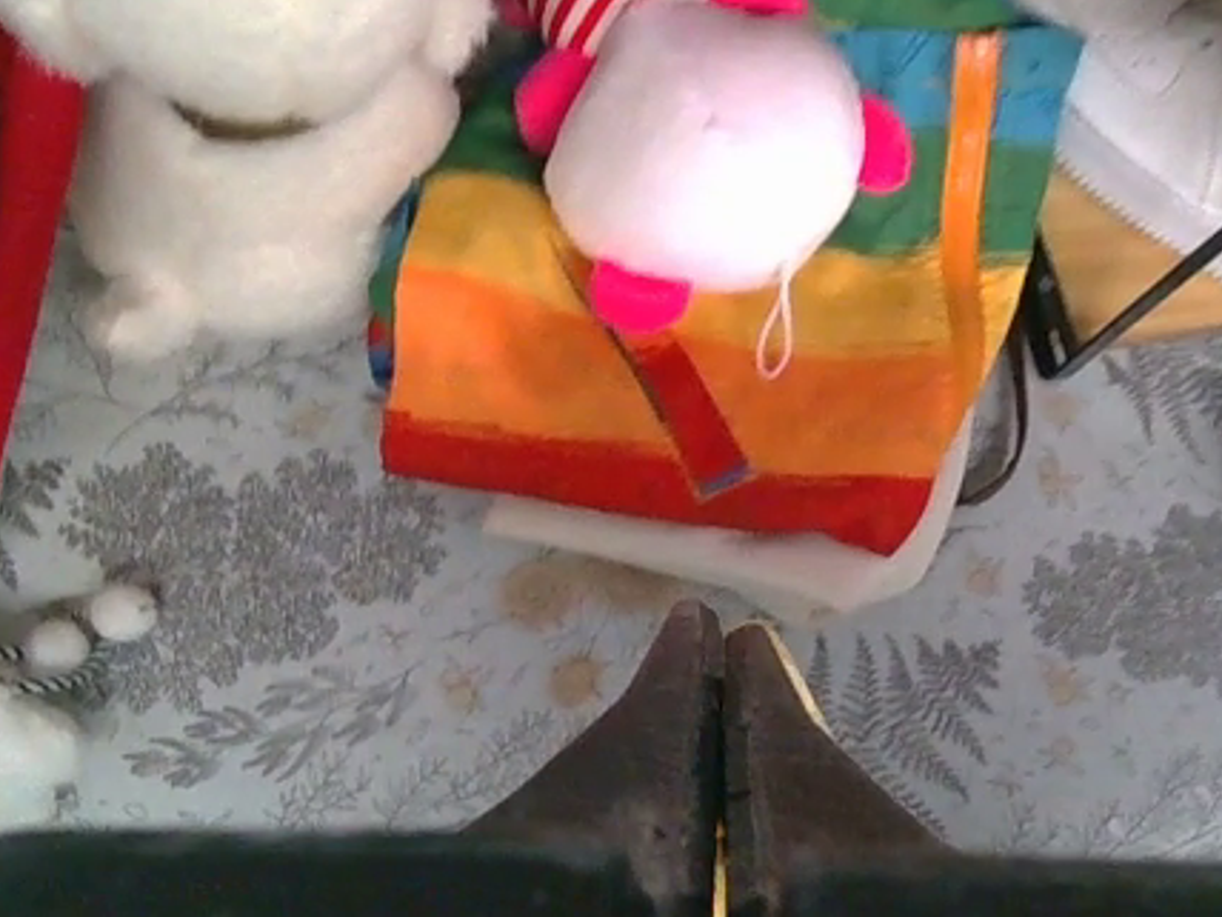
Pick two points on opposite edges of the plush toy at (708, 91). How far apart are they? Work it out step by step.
Physical size ~ 12.6 cm
Edge pixels: (554, 207), (810, 16)
Size in the image = sqrt((810 - 554)**2 + (207 - 16)**2) = 319 px
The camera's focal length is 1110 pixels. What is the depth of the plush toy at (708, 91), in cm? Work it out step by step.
Distance from the camera = focal length * physical size / size in the image = 1110 * 12.6 / 319 = 43.8 cm
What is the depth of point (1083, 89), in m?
0.493
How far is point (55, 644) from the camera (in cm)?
40.0
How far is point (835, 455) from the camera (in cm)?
43.7
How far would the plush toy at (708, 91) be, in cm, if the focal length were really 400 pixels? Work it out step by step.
Distance from the camera = focal length * physical size / size in the image = 400 * 12.6 / 319 = 15.8 cm
